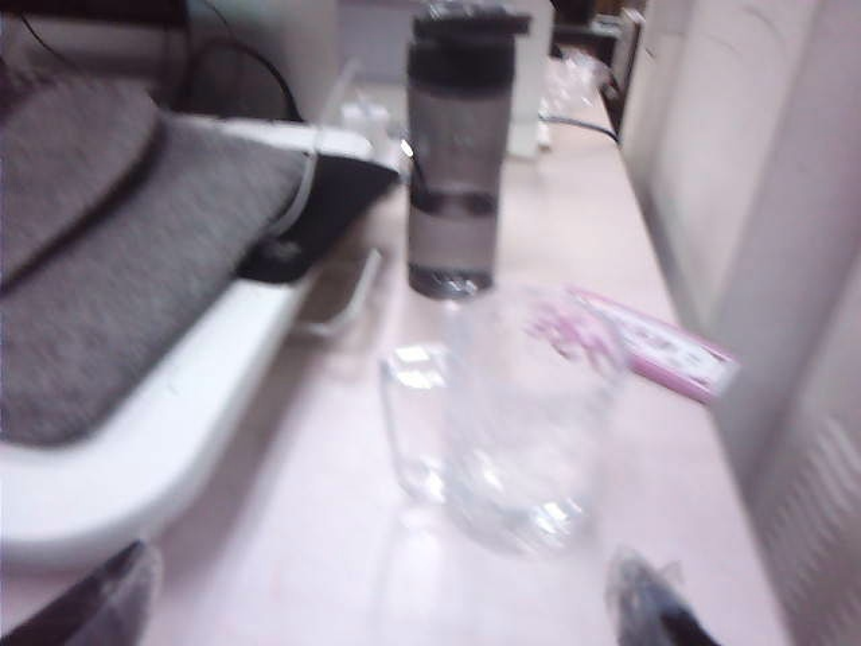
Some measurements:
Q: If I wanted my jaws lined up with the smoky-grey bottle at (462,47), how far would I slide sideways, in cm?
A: 1.8cm right
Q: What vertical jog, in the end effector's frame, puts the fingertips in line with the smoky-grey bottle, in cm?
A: 4.7cm up
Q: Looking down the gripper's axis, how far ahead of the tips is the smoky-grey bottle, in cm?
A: about 33.4cm
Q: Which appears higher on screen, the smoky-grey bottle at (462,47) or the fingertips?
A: the smoky-grey bottle at (462,47)
